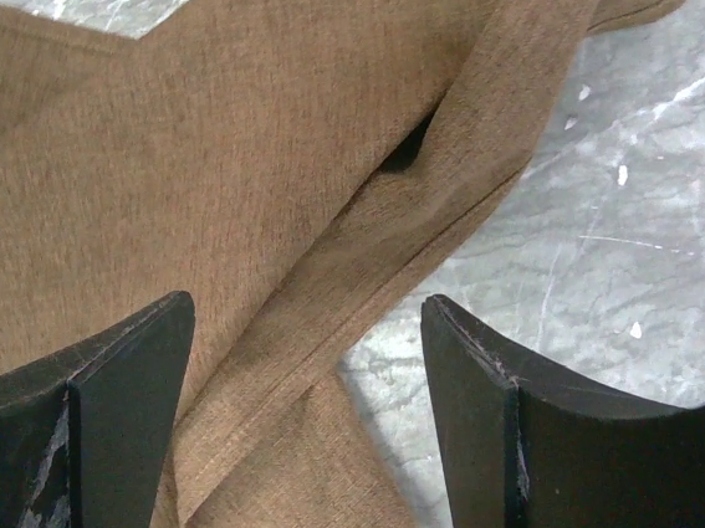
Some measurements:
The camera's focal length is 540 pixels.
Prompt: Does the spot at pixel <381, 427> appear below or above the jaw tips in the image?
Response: below

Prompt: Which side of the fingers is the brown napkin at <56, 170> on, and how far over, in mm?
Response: left by 115 mm

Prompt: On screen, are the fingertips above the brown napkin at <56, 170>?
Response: no

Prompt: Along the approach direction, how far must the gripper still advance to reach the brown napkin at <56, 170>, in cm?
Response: 9.3 cm

